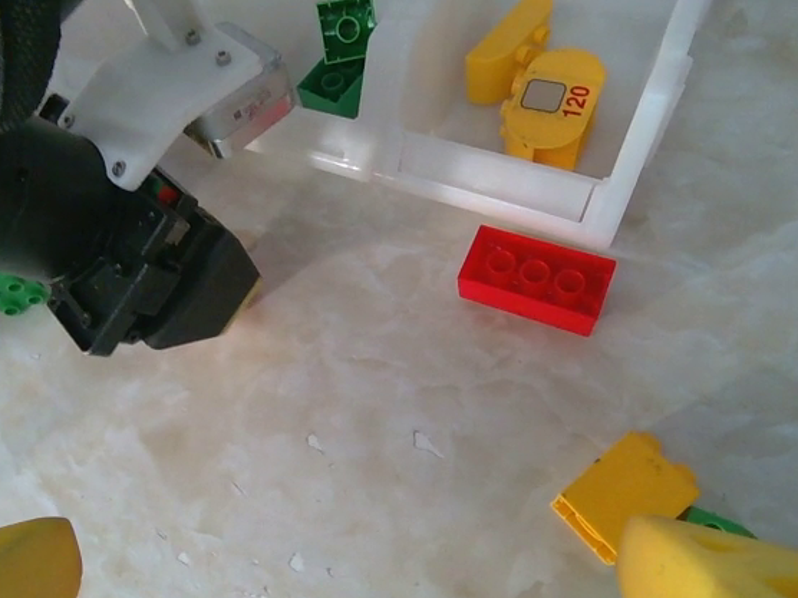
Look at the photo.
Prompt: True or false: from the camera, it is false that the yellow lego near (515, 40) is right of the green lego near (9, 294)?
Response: false

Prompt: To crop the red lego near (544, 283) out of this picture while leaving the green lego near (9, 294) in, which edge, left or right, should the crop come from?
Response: right

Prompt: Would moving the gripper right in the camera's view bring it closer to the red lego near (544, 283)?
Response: yes

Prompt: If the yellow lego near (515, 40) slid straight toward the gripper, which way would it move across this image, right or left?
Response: left

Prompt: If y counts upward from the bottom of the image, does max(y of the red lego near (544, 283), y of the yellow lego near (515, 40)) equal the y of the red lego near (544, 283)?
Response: no

